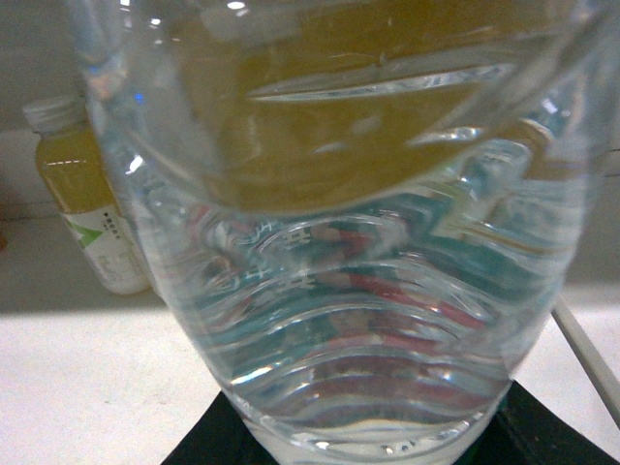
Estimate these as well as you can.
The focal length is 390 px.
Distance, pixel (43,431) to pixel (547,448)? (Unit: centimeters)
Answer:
About 32.0 centimeters.
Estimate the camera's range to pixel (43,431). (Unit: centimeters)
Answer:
About 26.5 centimeters.
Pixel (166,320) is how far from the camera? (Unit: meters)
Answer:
About 0.343 meters.
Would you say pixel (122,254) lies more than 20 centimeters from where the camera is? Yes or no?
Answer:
Yes.
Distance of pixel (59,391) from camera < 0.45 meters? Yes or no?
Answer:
Yes.
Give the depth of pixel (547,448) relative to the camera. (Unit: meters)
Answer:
About 0.060 meters.
